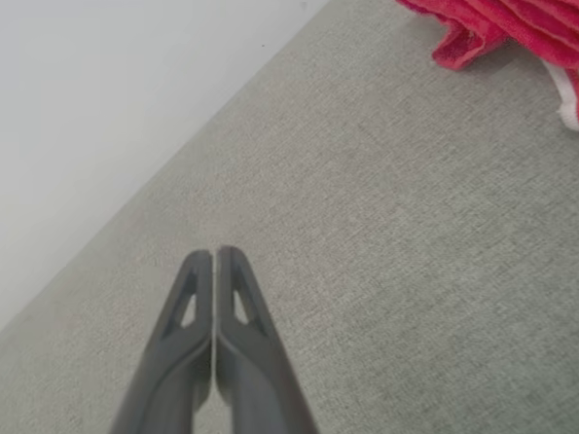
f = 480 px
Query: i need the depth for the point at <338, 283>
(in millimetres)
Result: The camera is 218 mm from the point at <338, 283>.
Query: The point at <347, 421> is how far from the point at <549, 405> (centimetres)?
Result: Approximately 6.5 cm.
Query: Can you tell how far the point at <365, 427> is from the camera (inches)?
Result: Roughly 7.2 in.
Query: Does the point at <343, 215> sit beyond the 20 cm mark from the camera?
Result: yes
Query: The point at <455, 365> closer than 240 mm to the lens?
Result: yes
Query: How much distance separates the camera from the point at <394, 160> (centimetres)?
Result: 23.8 cm.
